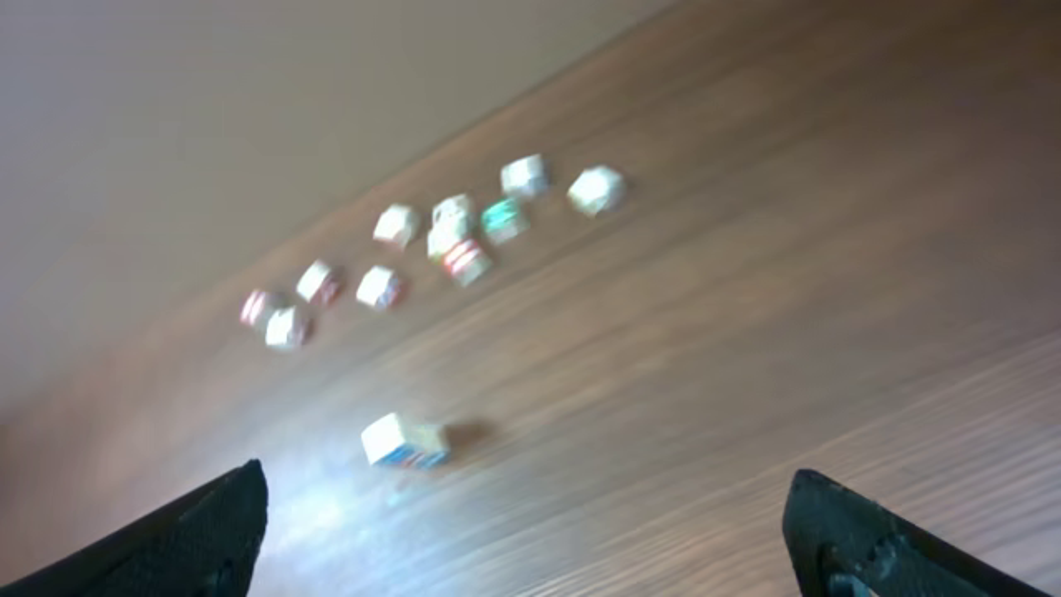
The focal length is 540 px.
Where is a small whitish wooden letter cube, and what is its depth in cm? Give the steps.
Pixel: (524, 183)
Edges: (501, 183), (545, 173)
Apparent size = √((545 - 501)² + (183 - 173)²) = 45 px
Real size ≈ 5.1 cm
Distance = focal length · real size / apparent size = 540 · 5.1 / 45 = 61.2 cm
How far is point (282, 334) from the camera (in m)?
0.64
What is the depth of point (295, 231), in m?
0.73
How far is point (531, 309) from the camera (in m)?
0.57
